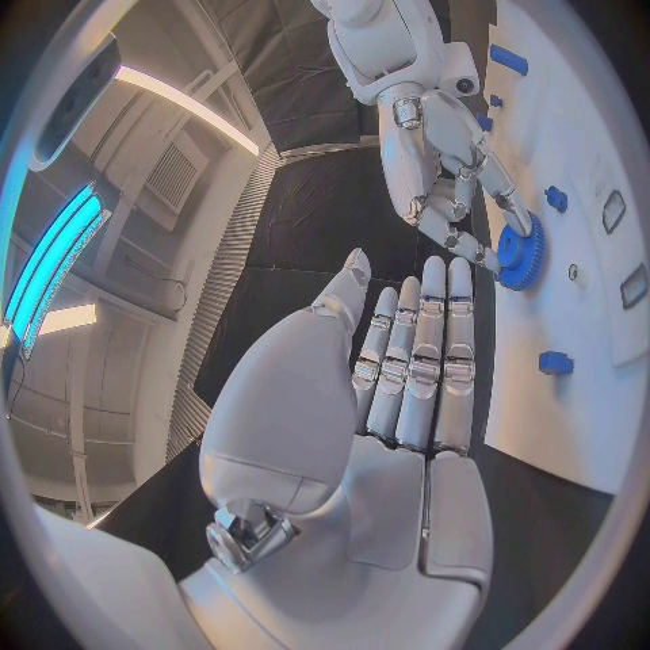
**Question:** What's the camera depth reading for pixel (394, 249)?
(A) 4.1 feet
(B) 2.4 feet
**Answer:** B

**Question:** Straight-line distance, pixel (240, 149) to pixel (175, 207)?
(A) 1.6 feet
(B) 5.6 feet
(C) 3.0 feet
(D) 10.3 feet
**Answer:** C

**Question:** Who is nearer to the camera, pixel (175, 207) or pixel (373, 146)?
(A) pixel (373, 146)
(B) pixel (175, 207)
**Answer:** A

